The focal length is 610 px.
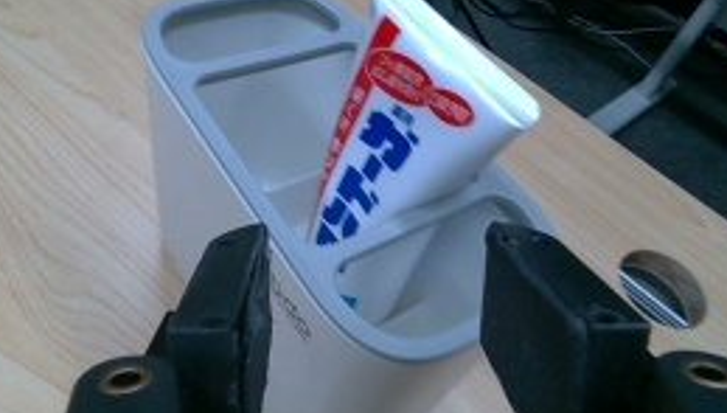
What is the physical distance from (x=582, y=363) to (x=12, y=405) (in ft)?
0.732

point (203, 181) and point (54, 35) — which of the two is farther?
point (54, 35)

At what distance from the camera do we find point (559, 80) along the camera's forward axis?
1658mm

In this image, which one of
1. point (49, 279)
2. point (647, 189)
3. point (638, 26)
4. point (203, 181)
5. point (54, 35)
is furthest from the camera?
point (638, 26)

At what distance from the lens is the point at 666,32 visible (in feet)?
6.144

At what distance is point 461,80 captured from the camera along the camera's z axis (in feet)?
0.478

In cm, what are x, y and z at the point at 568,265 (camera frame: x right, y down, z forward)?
(2.8, 0.8, 8.5)

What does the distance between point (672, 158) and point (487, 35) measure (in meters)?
0.573

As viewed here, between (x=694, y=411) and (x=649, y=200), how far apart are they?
352 millimetres

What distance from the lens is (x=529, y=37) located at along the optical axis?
175.5 cm

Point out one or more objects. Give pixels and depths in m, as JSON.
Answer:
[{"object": "toothpaste tube", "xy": [408, 127], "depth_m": 0.160}]

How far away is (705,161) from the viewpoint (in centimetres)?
157.9

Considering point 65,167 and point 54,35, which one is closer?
point 65,167

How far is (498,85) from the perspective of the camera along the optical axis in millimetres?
144

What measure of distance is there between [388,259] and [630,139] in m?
1.531

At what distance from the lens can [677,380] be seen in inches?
2.61

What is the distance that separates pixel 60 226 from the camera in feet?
0.890

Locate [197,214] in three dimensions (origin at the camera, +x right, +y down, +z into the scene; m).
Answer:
(-0.058, 0.003, 0.210)
